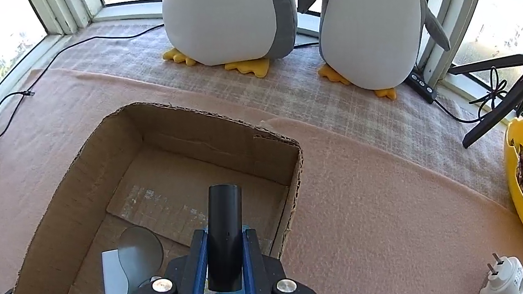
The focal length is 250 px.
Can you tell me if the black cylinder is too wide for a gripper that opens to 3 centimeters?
No.
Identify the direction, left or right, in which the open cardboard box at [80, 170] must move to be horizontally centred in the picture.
Right.
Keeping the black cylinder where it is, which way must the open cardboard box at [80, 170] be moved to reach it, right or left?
Right.
